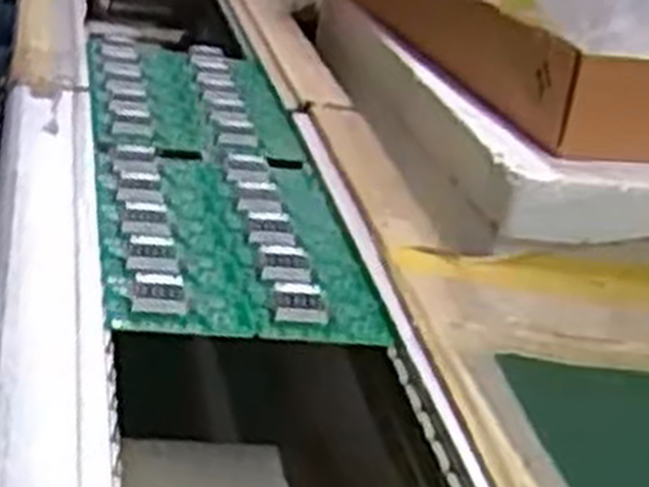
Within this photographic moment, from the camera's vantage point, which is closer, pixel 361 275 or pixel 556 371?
pixel 556 371

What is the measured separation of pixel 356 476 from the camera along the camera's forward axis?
22.78 inches

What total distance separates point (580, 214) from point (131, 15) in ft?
2.564

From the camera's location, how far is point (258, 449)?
594 millimetres

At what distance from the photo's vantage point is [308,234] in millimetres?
572

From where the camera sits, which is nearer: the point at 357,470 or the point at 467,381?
the point at 467,381

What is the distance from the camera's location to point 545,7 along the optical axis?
75.9 cm

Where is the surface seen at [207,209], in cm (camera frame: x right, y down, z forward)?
(-6.1, -1.7, 59.3)

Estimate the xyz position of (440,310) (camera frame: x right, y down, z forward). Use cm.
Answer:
(5.1, 2.9, 51.8)

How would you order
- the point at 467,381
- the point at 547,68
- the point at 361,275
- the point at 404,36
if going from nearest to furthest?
the point at 467,381 < the point at 361,275 < the point at 547,68 < the point at 404,36

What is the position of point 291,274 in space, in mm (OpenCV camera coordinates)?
(-15, 14, 533)

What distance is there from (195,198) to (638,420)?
248 millimetres

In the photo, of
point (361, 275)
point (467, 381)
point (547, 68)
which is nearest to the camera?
point (467, 381)

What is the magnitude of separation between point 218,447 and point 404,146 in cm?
24.2

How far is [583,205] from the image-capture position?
59.6cm

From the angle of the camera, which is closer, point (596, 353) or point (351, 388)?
point (596, 353)

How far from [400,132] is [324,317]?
0.269 meters

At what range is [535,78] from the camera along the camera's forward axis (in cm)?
64.5

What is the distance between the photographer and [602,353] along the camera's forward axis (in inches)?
20.25

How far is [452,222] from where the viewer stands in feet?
2.117

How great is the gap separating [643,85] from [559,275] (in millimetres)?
125

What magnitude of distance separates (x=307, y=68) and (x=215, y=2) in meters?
0.296

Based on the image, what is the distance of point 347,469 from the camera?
1.905 ft
